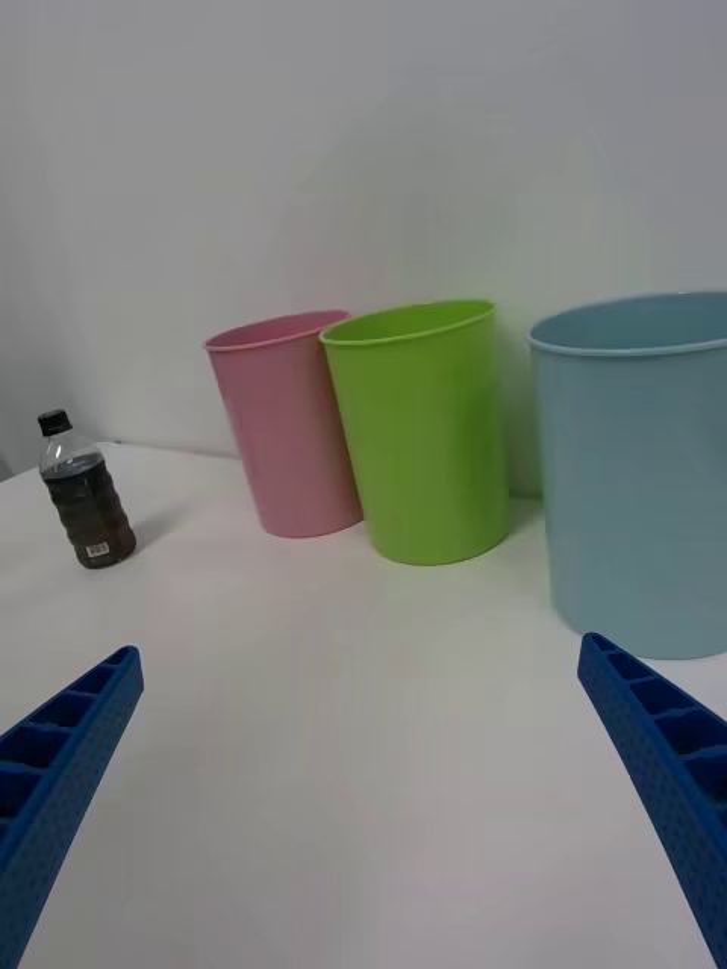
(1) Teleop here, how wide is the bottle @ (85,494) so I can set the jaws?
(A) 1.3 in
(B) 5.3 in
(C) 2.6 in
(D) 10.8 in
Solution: C
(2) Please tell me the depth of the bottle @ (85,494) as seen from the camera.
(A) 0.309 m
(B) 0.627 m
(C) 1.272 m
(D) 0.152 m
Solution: B
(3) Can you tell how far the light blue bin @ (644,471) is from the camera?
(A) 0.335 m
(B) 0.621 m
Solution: A
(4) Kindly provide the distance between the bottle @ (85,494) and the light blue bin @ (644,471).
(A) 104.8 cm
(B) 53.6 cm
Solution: B
